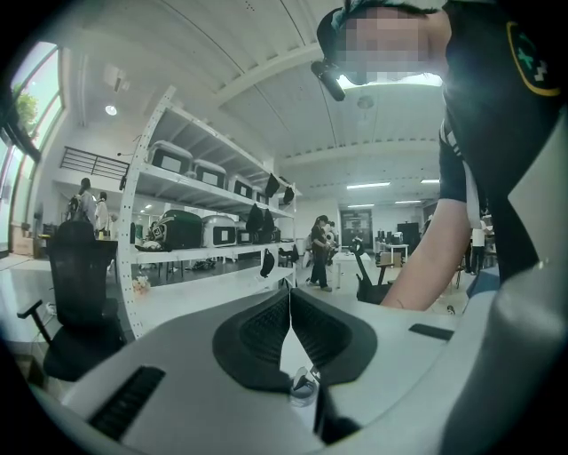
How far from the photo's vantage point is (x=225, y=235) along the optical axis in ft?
3.498

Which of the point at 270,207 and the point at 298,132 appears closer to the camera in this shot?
the point at 270,207

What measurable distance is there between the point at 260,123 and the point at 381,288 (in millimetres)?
2874

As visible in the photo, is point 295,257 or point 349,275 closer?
point 295,257

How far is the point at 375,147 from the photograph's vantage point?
2188 millimetres

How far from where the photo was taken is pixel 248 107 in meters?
1.538

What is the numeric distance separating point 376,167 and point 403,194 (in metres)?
3.021

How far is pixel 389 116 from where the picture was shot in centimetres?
146.5

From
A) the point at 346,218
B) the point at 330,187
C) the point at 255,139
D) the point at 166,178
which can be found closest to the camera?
the point at 166,178

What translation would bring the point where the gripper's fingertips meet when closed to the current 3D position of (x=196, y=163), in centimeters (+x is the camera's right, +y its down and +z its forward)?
(-66.0, -49.9, 70.5)

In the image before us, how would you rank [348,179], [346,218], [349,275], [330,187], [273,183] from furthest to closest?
1. [346,218]
2. [330,187]
3. [348,179]
4. [349,275]
5. [273,183]

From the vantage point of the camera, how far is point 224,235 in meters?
1.056

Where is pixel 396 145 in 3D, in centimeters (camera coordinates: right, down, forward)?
(220.2, -161.2, 200.1)

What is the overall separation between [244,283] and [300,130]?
252.7cm

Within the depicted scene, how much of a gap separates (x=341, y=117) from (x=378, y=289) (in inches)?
96.84

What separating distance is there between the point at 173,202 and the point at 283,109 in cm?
191.9

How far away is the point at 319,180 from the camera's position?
4234 millimetres

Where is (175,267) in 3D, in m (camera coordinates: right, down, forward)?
(-2.638, 0.988, 2.567)

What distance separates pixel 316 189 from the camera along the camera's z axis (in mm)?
4889

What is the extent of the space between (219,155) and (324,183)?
3909 millimetres

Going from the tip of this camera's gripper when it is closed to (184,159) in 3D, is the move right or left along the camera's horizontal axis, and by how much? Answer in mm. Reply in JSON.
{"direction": "left", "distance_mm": 678}

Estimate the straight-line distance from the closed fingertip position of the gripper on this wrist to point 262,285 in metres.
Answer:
1.357

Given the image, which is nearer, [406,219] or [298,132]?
[298,132]

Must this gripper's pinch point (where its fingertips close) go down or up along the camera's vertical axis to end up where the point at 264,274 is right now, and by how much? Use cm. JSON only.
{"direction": "down", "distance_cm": 45.1}

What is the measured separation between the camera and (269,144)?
8.156 ft

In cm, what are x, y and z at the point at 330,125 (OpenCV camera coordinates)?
(75.2, -170.7, 192.2)

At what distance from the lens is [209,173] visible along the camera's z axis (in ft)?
2.951
